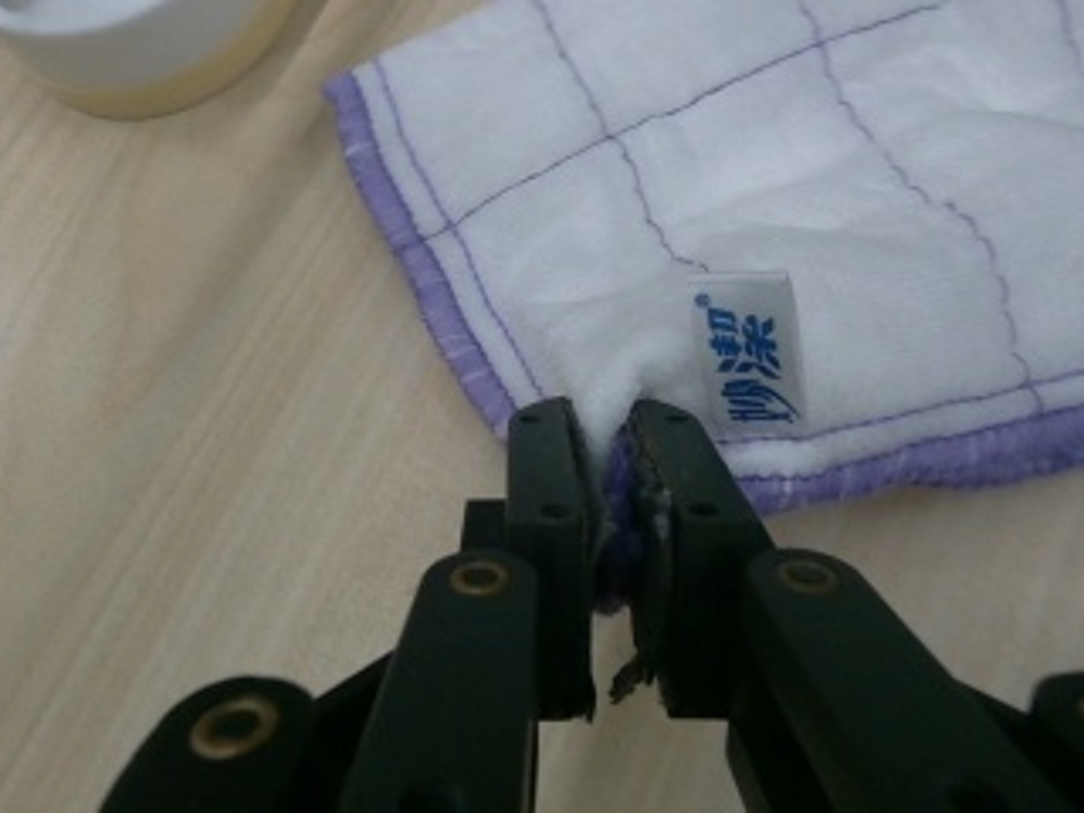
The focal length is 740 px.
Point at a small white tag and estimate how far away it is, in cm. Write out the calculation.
Position in the image: (746, 313)
Edges: (741, 275), (753, 434)
Size in the image = √((753 - 741)² + (434 - 275)²) = 159 px
Physical size ≈ 2.3 cm
Distance = focal length × physical size / size in the image = 740 × 2.3 / 159 = 10.7 cm
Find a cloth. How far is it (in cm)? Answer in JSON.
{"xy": [963, 160], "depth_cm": 12.2}
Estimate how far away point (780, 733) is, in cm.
6.6
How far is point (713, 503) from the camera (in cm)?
7.9
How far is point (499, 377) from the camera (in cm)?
12.1
